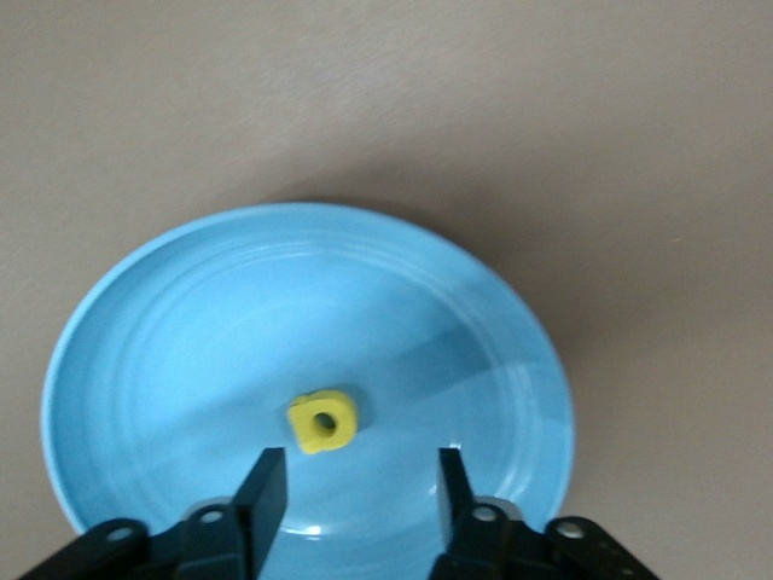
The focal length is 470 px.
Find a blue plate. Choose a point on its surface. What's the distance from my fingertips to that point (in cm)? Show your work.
Where the fingertips would meet: pixel (360, 472), depth ≈ 16.4 cm
Blue plate: pixel (157, 314), depth ≈ 16.8 cm
Forward = object depth - fingertip depth = 16.8 - 16.4 = 0.4 cm
Right of the fingertips ≈ -7.4 cm
Down from the fingertips ≈ -5.5 cm
Total distance = √(forward² + right² + down²) = √(0.4² + (-7.4)² + (-5.5)²) = 9.2 cm
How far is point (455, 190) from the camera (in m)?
0.171
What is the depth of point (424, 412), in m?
0.189
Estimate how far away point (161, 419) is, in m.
0.185
